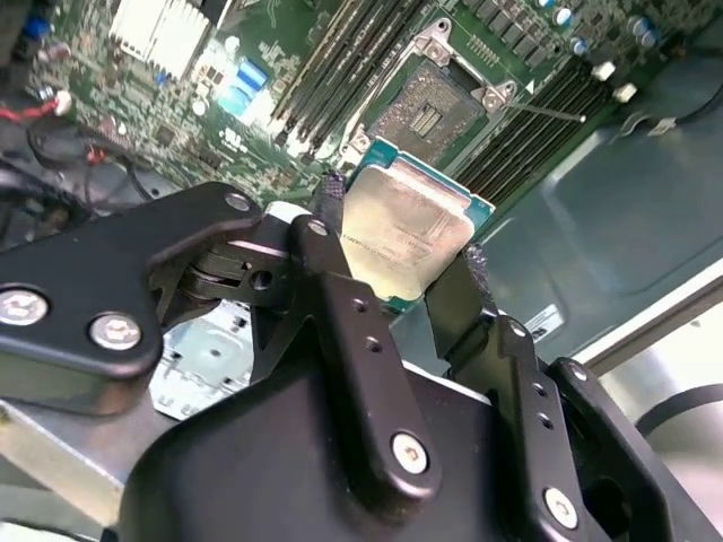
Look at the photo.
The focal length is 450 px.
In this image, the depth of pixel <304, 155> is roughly 29.5 cm.
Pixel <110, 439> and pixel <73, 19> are 29.5 cm apart.
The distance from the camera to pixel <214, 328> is 28.8 cm.
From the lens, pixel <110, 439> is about 5.9 cm away.
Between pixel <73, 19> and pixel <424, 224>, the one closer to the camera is pixel <424, 224>.
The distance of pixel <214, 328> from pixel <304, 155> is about 12.7 cm.
